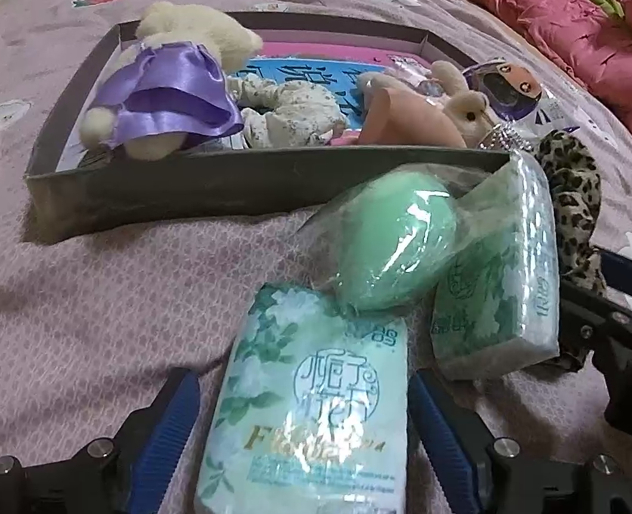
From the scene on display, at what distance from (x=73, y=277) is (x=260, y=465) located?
3.70 inches

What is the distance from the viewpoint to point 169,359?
10.9 cm

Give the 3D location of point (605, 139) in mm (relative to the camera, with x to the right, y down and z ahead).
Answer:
(366, -155, 339)

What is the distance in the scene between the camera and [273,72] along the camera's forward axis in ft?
0.79

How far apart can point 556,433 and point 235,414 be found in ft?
0.41

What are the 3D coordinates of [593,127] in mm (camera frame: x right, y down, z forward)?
(362, -175, 355)

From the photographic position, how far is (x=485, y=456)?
0.07m

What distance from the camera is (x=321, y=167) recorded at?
0.14 m

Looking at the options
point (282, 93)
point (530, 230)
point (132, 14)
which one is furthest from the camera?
point (132, 14)

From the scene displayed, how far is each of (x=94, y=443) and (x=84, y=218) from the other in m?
0.09

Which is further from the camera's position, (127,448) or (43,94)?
(43,94)

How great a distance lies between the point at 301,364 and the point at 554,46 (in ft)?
2.97

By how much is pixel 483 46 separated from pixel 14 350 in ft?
1.83

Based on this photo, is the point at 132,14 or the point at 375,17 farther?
the point at 375,17

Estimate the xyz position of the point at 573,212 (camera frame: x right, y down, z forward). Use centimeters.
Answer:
(10.5, -2.0, 12.3)

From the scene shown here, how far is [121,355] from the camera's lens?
0.10m

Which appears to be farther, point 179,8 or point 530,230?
point 179,8

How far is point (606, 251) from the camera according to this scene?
15.5 centimetres

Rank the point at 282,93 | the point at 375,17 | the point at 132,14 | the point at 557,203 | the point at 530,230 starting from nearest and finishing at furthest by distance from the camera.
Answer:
1. the point at 530,230
2. the point at 557,203
3. the point at 282,93
4. the point at 132,14
5. the point at 375,17

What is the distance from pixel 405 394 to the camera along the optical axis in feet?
0.33

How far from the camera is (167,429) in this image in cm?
8.1

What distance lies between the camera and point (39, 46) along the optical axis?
9.32 inches

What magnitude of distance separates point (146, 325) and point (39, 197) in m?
0.07
